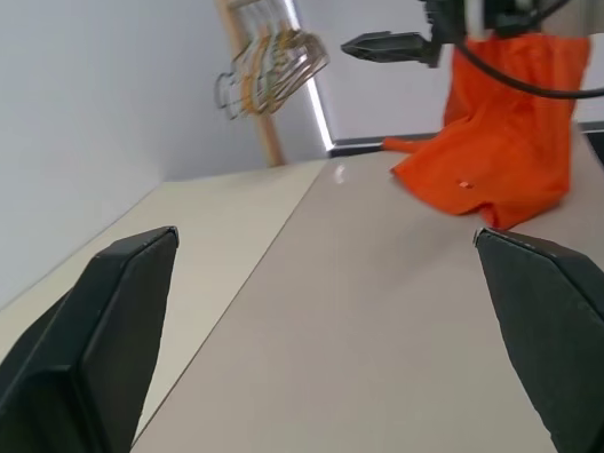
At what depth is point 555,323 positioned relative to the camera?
7.8 centimetres

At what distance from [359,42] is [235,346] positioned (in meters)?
0.29

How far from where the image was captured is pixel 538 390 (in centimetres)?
8.3

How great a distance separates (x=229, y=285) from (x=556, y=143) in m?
0.40

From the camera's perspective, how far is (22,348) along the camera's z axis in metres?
0.06

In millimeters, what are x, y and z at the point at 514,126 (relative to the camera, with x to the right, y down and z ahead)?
(278, -132, 602)

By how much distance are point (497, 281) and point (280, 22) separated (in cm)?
77.7

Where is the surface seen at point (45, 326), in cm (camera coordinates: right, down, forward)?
(-3.7, 1.4, 6.4)

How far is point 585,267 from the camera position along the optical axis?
0.08 m

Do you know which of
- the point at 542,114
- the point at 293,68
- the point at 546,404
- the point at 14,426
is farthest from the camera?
the point at 293,68

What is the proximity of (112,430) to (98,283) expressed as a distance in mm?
23

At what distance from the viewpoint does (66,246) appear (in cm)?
70.4

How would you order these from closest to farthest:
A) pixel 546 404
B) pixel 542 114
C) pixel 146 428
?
pixel 546 404 < pixel 146 428 < pixel 542 114

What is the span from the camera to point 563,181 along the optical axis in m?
0.49

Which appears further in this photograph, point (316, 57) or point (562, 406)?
point (316, 57)

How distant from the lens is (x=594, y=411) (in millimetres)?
69

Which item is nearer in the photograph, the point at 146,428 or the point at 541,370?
the point at 541,370

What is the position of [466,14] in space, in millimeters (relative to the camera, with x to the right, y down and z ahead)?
(123, -159, 340)

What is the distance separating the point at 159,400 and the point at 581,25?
0.44 m

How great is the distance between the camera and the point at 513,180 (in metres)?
0.54

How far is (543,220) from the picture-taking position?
46.9 cm

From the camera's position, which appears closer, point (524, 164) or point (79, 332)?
point (79, 332)

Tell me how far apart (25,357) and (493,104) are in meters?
0.66
